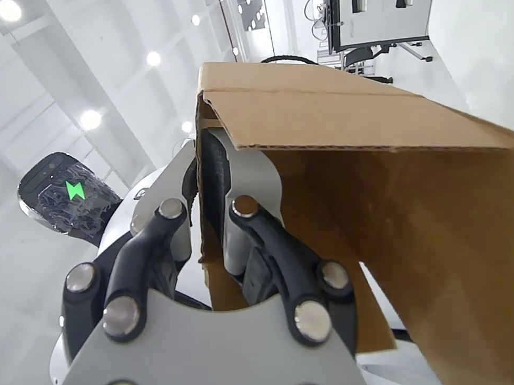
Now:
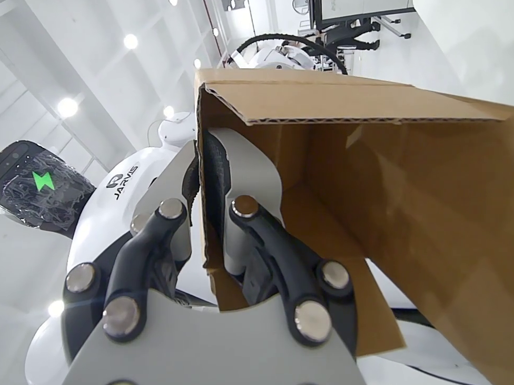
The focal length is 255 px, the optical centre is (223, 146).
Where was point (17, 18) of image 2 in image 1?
[49, 34]
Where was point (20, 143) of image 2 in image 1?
[56, 155]
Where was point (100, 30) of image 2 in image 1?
[125, 48]
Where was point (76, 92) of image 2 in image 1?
[100, 105]
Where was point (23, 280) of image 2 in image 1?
[36, 286]
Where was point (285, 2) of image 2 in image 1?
[304, 26]
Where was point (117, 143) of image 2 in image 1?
[136, 156]
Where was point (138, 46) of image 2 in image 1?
[160, 63]
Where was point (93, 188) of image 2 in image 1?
[119, 199]
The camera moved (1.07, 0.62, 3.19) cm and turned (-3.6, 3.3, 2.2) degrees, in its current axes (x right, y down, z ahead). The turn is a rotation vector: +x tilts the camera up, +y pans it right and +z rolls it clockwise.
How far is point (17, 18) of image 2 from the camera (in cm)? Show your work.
Same point in image 1: (49, 34)
Lens distortion: too large to triangulate
Depth ≈ 309.5 cm
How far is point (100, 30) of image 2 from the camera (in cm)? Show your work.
Same point in image 1: (125, 48)
Lens distortion: small
Corrected for the turn = (125, 48) rotated by (3.6, -3.3, -2.2) degrees = (101, 31)
Parallax in x = 101 − 100 = 1 px, too small to triangulate
Depth ≈ 397.6 cm
